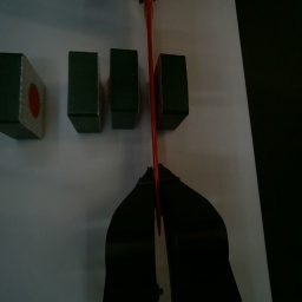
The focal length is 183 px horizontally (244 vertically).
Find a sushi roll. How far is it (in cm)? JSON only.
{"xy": [123, 90], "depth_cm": 11.8}
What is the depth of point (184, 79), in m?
0.12
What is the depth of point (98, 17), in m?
0.16
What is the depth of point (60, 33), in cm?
15.2
